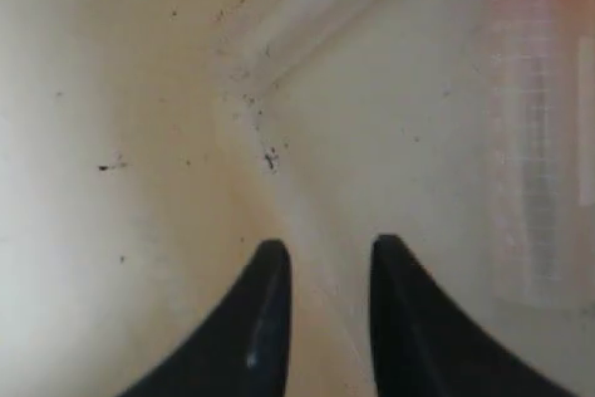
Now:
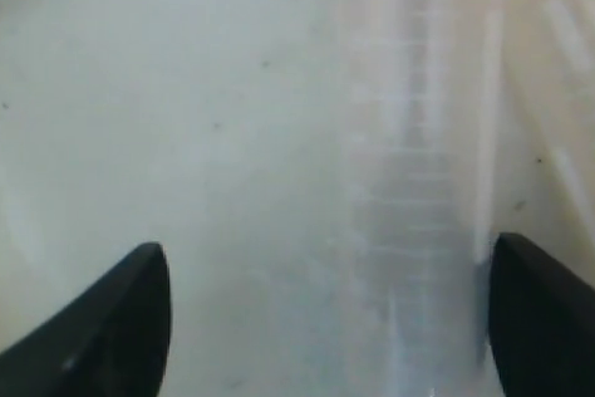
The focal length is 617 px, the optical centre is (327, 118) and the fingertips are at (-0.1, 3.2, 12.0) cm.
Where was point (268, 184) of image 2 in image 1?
[454, 174]
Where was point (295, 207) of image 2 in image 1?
[475, 188]
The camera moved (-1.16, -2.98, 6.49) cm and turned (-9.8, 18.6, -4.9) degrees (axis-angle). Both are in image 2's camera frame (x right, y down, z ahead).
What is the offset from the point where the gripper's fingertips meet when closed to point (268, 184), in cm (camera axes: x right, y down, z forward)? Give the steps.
Same point in image 1: (454, 174)
Lens distortion: small
With the camera's turn undone = (454, 174) rotated by (9.8, -18.6, 4.9) degrees = (251, 69)
Shift in y = 69 - 184 = -115 px
Pixels from centre = 69 - 118 = -49 px
Depth = (focal length · move down - pixels from centre · move ahead) / shift = (617 · (-2.98) - (-49) · 6.49) / (-115) = (-1838.66 - (-318.01)) / (-115) = -1520.65 / (-115) = 13.2 cm
Right of the camera = (x - centre x) · depth / focal length = (268 - 327) · 13.2 / 617 = -1.3 cm
Down from the camera = (y - centre y) · depth / focal length = (184 - 118) · 13.2 / 617 = 1.4 cm
Offset = (right, down, depth) - fingertips = (-1.3, 1.4, 13.2) - (-0.1, 3.2, 12.0) = (-1.2, -1.8, 1.2) cm
Between the fingers? no
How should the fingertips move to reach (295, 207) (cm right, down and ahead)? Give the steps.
Same point in image 1: (475, 188)
Lens distortion: small
With the camera's turn undone = (475, 188) rotated by (9.8, -18.6, 4.9) degrees = (270, 84)
Shift in y = 84 - 207 = -123 px
Pixels from centre = 84 - 118 = -34 px
Depth = (focal length · move down - pixels from centre · move ahead) / shift = (617 · (-2.98) - (-34) · 6.49) / (-123) = (-1838.66 - (-220.66)) / (-123) = -1618 / (-123) = 13.2 cm
Right of the camera = (x - centre x) · depth / focal length = (295 - 327) · 13.2 / 617 = -0.7 cm
Down from the camera = (y - centre y) · depth / focal length = (207 - 118) · 13.2 / 617 = 1.9 cm
Offset = (right, down, depth) - fingertips = (-0.7, 1.9, 13.2) - (-0.1, 3.2, 12.0) = (-0.6, -1.3, 1.2) cm
Between the fingers? no
